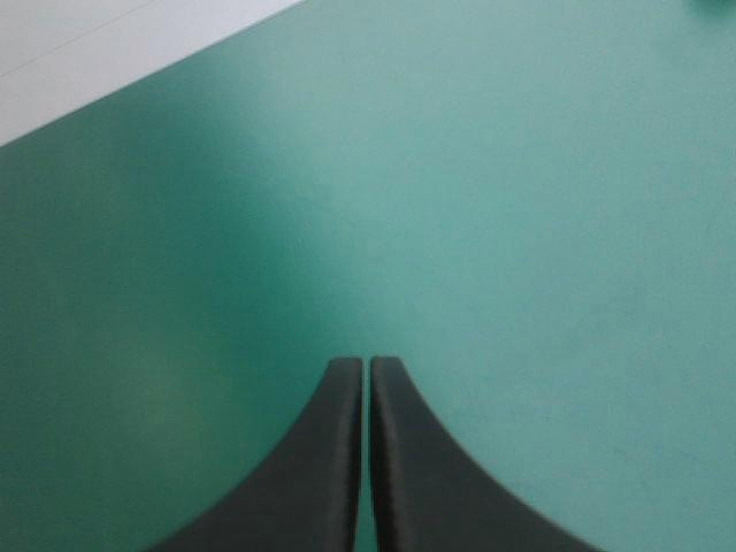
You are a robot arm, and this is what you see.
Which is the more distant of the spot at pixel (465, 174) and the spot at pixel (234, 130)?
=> Of the two, the spot at pixel (465, 174) and the spot at pixel (234, 130), the farther is the spot at pixel (234, 130).
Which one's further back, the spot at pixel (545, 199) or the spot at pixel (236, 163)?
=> Ranking the spot at pixel (545, 199) and the spot at pixel (236, 163) by depth, the farther comes out as the spot at pixel (236, 163).
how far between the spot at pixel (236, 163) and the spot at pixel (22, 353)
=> The distance of the spot at pixel (236, 163) from the spot at pixel (22, 353) is about 237 mm.
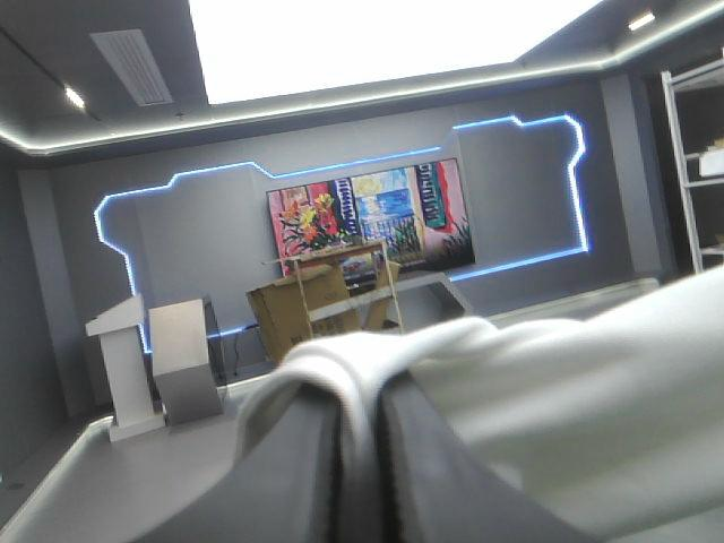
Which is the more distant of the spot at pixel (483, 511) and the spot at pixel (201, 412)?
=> Of the two, the spot at pixel (483, 511) and the spot at pixel (201, 412), the farther is the spot at pixel (201, 412).
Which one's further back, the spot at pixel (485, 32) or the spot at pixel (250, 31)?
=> Ranking the spot at pixel (485, 32) and the spot at pixel (250, 31) by depth, the farther comes out as the spot at pixel (485, 32).
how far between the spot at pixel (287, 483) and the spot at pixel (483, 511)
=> The distance of the spot at pixel (287, 483) from the spot at pixel (483, 511) is about 24 mm.
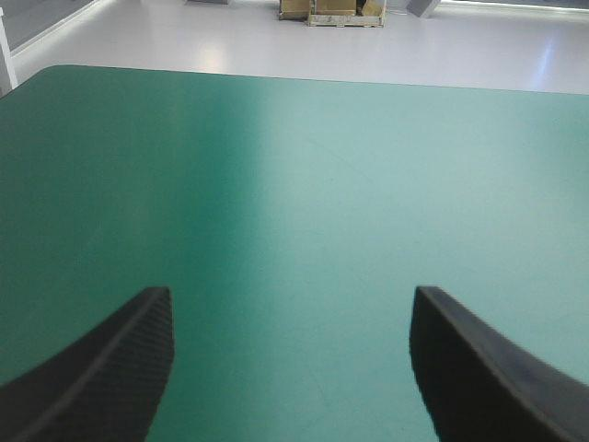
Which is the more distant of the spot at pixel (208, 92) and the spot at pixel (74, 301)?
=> Of the two, the spot at pixel (208, 92) and the spot at pixel (74, 301), the farther is the spot at pixel (208, 92).
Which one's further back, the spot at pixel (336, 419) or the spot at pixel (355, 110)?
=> Ranking the spot at pixel (336, 419) and the spot at pixel (355, 110) by depth, the farther comes out as the spot at pixel (355, 110).
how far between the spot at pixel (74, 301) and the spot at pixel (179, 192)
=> The distance of the spot at pixel (74, 301) from the spot at pixel (179, 192) is about 137 mm.
